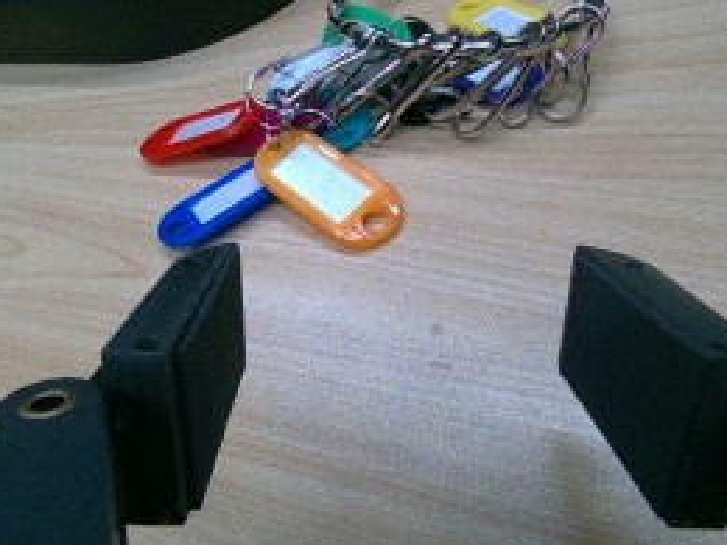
Q1. How far off is the spot at pixel <43, 51> from whoever took this picture? Report lengths in cm. A rough figure will do. Spell it out.
A1. twenty-five centimetres

Q2. Let me check the distance from the spot at pixel <43, 51> to the black oval tray at <85, 18>. Report lengths in cm. A rough figure will do. Spell it out.
A2. four centimetres

Q3. which of the spot at pixel <448, 197> and the black oval tray at <85, 18> does the camera see from farther away
A3. the black oval tray at <85, 18>

Q4. From where this photo was taken, how far away is the spot at pixel <62, 219>? Report lengths in cm. A rough figure will do. Spell it out.
A4. nineteen centimetres

Q5. Depth to the spot at pixel <300, 224>, please. Report lengths in cm. A rough figure will do. Spell it out.
A5. seventeen centimetres

